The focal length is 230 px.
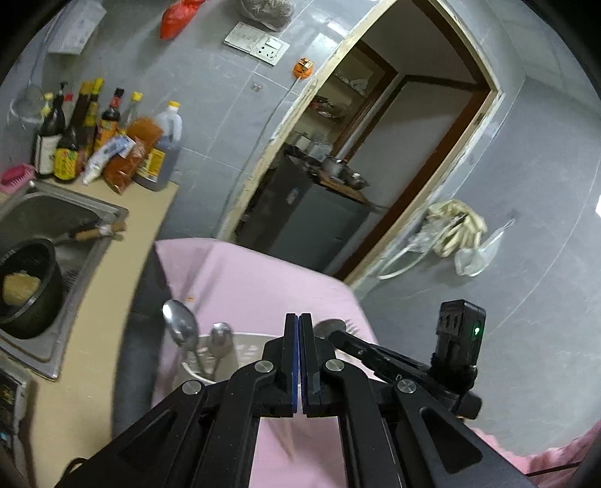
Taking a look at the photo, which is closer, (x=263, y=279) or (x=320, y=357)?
(x=320, y=357)

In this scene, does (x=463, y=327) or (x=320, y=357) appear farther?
(x=463, y=327)

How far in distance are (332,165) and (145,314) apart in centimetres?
139.9

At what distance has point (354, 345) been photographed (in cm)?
22.3

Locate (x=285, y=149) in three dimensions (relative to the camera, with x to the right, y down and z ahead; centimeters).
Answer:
(-9.8, -95.8, 181.1)

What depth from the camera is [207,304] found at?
0.40 m

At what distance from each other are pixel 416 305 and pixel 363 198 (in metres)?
0.75

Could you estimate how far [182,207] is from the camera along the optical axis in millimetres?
700

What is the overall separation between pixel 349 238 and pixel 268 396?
4.914 ft

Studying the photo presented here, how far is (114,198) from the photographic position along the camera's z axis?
0.43 m

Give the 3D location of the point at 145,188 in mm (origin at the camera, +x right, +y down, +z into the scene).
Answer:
(-428, -208, 527)

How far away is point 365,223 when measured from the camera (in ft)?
4.75

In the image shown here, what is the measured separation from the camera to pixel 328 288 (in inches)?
26.47

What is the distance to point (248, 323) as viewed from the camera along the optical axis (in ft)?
1.40

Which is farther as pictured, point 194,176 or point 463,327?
point 194,176

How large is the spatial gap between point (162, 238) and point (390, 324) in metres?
1.09

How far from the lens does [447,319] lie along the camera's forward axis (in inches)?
8.10
